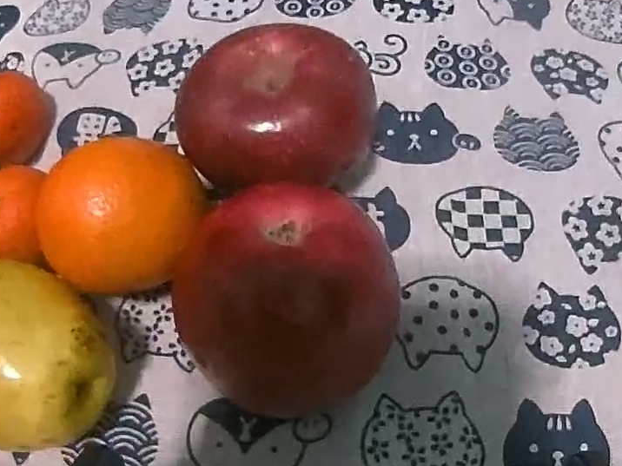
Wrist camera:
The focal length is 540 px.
With the camera unmoved, the horizontal direction the orange at (123, 205) must move in to be centred is right.
The red apple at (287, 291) is placed, relative to the orange at (123, 205), to the right in this shot.
Along the image's vertical axis, the orange at (123, 205) is displaced from the red apple in this direction: up.
